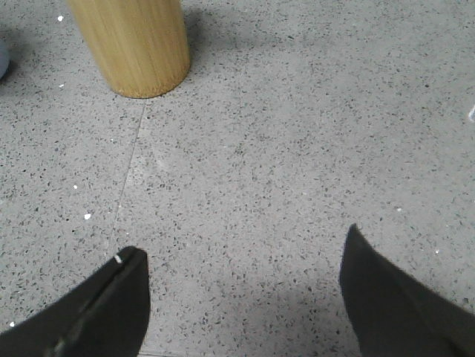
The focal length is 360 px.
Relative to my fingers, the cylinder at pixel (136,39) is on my left.
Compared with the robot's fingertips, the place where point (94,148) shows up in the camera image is higher.
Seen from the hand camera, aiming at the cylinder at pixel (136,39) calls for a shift up.
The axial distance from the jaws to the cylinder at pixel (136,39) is 181 millimeters.
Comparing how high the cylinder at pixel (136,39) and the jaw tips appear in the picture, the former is higher.
